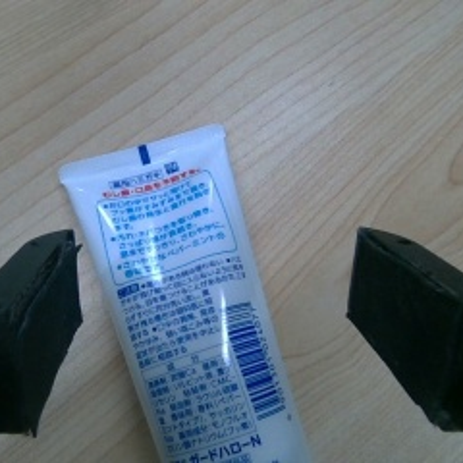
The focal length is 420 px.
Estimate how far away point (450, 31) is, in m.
0.173
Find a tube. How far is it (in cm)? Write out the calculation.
Pixel: (178, 290)
Edges: (116, 332), (263, 292)
Size in the image = √((263 - 116)² + (332 - 292)²) = 152 px
True size ≈ 4.9 cm
Distance = focal length × true size / size in the image = 420 × 4.9 / 152 = 13.5 cm
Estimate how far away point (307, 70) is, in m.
0.168
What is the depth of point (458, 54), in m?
0.171
